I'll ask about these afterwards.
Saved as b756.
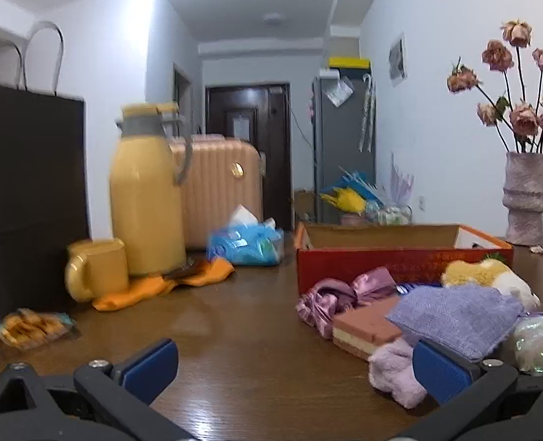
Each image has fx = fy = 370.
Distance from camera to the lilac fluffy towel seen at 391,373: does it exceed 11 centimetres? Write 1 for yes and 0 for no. 1
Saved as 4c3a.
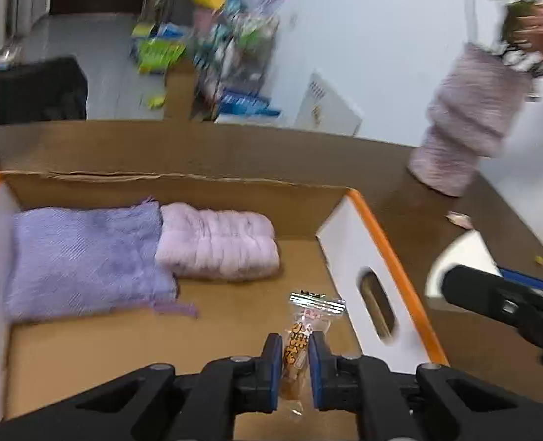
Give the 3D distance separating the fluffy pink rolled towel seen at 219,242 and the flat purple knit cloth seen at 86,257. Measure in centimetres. 10.6
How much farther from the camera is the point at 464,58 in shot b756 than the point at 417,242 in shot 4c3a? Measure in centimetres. 99.3
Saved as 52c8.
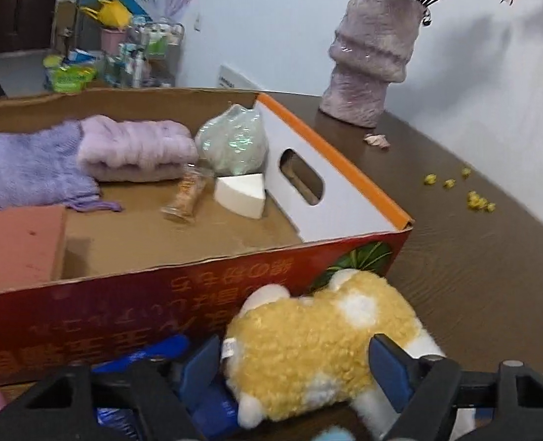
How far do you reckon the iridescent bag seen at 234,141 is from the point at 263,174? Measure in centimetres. 5.0
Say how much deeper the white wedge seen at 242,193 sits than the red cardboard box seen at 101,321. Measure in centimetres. 15.4
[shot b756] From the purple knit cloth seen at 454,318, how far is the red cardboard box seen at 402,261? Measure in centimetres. 23.2
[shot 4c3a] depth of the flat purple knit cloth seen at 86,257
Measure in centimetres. 25.1
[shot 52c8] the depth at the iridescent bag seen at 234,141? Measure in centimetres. 29.8
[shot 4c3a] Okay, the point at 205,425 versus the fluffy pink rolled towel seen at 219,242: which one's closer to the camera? point at 205,425
